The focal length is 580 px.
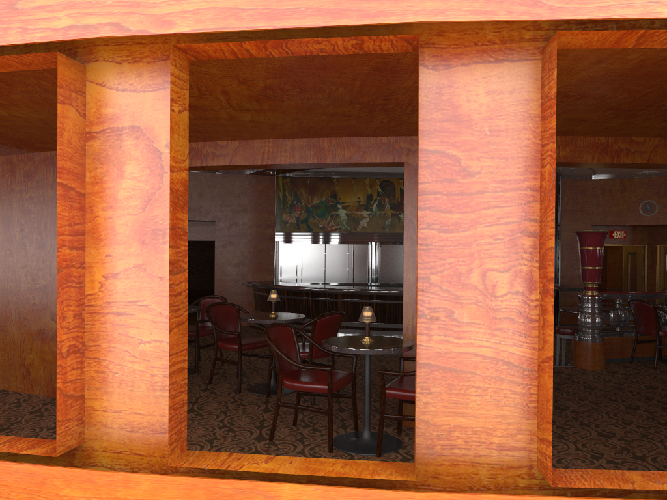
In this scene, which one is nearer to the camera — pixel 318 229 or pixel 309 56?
pixel 309 56

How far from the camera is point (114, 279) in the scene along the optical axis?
2183 mm

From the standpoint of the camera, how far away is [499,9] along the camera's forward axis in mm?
1774

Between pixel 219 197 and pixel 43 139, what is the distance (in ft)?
28.8

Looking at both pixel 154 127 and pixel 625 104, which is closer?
pixel 154 127

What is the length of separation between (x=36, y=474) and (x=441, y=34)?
2.08 metres

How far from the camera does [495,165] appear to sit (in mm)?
1989

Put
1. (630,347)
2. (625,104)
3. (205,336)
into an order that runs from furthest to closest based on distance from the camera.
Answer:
(205,336) → (630,347) → (625,104)

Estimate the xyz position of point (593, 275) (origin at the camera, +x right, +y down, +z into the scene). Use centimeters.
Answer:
(304, 21, 677)

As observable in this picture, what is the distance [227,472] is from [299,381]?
6.25 ft

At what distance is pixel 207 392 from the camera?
5499 millimetres

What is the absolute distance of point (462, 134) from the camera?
200 centimetres

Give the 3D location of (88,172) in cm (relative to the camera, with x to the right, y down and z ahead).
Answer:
(-93, -33, 220)

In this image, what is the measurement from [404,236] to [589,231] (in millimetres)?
3308

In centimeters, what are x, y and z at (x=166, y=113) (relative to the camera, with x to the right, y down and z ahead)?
(-62, -53, 214)

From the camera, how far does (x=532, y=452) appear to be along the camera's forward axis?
1.99m

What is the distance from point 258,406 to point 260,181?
9.19 m

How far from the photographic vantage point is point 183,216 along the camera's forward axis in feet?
6.84

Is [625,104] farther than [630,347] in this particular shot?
No

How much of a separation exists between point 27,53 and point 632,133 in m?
3.96

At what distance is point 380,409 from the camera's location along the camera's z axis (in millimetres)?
3825

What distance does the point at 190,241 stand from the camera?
2600cm

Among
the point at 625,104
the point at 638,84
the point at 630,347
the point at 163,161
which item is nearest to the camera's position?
the point at 163,161
